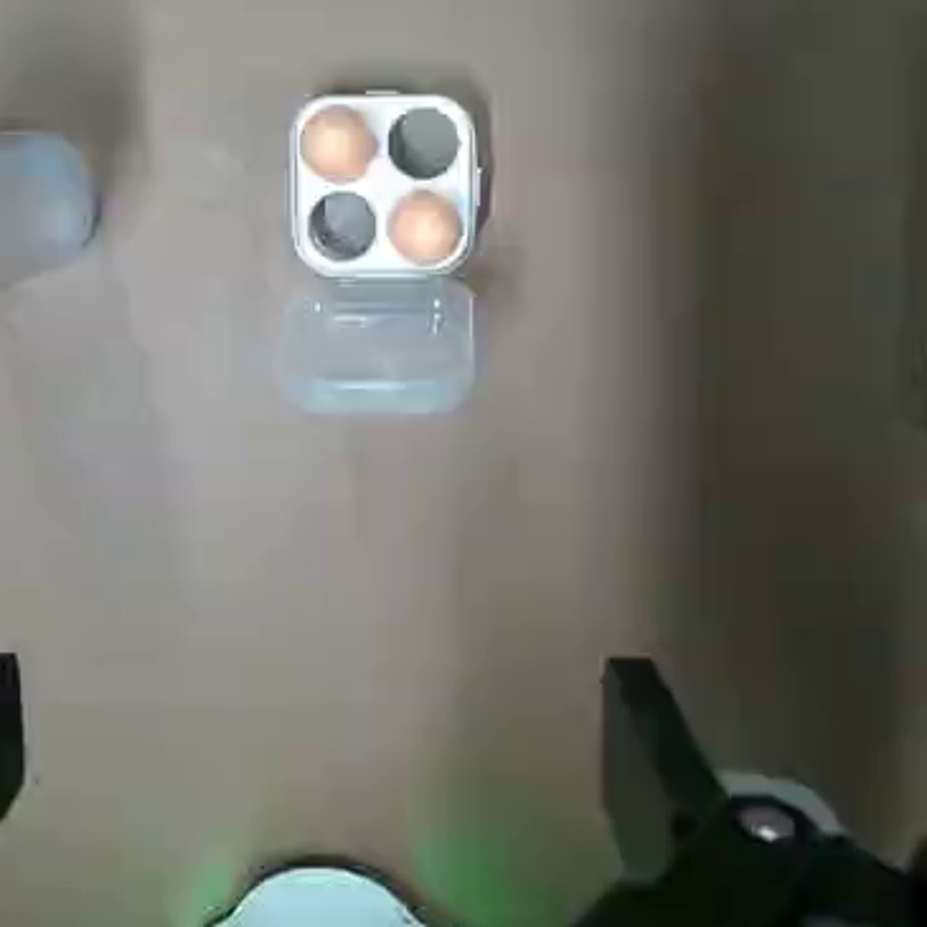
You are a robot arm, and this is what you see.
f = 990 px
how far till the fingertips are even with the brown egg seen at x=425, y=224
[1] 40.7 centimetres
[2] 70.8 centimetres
1
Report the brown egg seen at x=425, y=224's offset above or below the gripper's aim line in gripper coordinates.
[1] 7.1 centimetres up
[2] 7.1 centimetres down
1
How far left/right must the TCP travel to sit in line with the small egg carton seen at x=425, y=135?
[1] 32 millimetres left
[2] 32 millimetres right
2
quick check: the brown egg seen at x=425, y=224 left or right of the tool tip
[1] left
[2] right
2
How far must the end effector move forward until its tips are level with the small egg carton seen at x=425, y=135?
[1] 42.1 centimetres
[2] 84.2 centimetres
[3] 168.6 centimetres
1
